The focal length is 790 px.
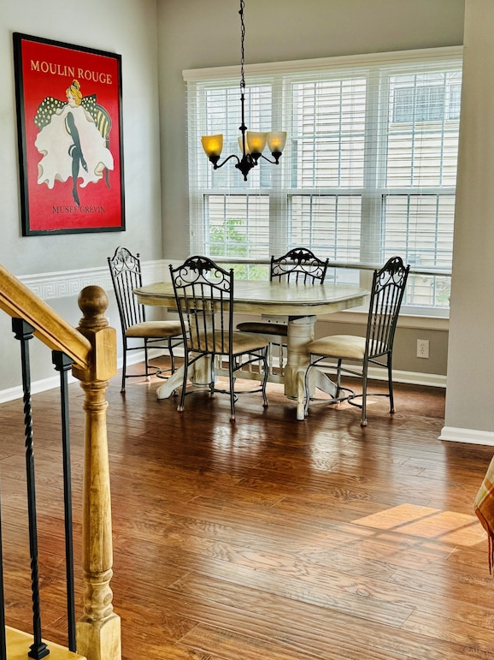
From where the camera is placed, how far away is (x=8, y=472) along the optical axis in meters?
4.04

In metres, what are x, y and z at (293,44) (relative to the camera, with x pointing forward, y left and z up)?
(6.03, -0.36, 2.18)

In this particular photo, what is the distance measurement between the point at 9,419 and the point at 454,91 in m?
3.73

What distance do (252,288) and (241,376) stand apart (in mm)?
631

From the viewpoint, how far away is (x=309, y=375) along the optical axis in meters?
5.17

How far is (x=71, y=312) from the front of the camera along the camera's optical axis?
5.94 meters

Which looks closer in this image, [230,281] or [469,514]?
[469,514]

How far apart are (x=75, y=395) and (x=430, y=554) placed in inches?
124

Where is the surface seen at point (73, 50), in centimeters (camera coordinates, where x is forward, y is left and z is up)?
(573, 126, 203)

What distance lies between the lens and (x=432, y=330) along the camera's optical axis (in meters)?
5.81

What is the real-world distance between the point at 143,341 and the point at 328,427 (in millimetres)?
2475

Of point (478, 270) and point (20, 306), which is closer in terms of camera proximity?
point (20, 306)

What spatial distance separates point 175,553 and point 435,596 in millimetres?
1007

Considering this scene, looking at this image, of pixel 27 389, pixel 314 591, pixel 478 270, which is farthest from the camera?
pixel 478 270

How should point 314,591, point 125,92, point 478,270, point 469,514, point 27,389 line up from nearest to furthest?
point 27,389 → point 314,591 → point 469,514 → point 478,270 → point 125,92

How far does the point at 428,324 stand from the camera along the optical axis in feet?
19.0

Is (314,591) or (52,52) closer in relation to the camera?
(314,591)

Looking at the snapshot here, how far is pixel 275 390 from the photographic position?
5752 mm

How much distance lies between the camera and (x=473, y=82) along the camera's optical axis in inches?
169

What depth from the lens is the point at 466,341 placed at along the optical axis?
177 inches

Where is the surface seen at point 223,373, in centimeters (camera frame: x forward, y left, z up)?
(539, 16, -30)

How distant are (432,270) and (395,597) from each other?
11.1ft

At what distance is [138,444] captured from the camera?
4.49 metres
